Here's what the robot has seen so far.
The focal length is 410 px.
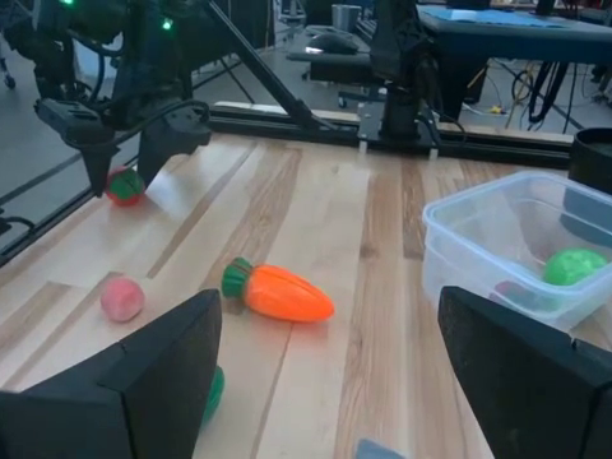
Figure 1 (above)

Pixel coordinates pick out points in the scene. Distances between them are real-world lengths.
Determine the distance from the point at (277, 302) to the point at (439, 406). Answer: roughly 13.2 centimetres
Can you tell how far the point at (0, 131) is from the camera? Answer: roughly 304.5 centimetres
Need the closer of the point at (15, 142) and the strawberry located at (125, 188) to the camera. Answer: the strawberry located at (125, 188)
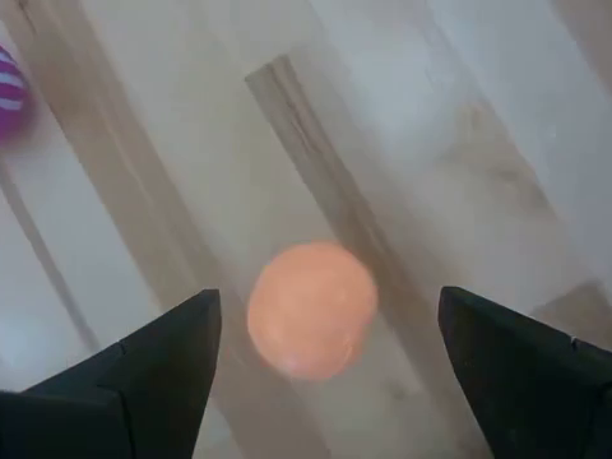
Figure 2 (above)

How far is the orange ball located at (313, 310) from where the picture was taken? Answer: roughly 14.9 centimetres
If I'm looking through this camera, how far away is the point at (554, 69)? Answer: roughly 18.0 centimetres
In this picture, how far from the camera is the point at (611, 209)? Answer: roughly 17.9 centimetres
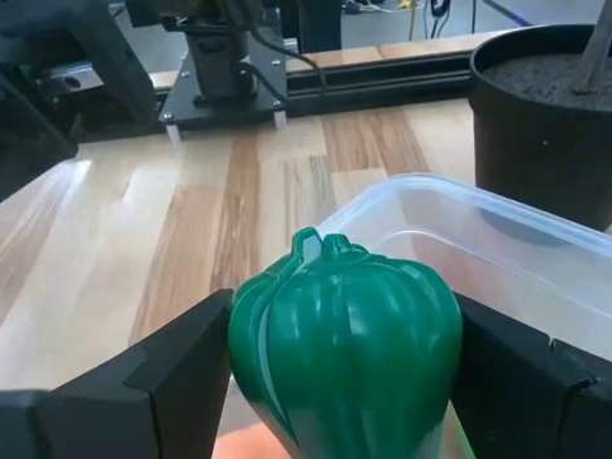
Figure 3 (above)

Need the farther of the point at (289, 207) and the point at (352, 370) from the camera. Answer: the point at (289, 207)
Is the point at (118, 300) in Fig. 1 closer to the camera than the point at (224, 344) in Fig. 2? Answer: no
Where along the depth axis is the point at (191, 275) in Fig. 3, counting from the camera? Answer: roughly 26.8 centimetres
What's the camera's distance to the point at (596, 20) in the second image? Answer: roughly 17.8 centimetres
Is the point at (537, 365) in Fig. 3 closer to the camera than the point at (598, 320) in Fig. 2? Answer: yes
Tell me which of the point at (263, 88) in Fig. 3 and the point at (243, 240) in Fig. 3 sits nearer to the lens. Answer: the point at (243, 240) in Fig. 3
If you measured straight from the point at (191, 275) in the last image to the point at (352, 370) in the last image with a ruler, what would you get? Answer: roughly 21.0 centimetres
